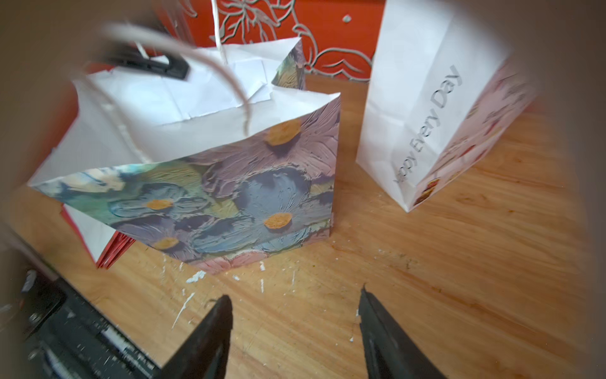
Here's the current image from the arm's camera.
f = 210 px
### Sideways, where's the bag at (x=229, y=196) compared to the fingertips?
For the bag at (x=229, y=196): 2.5 in left.

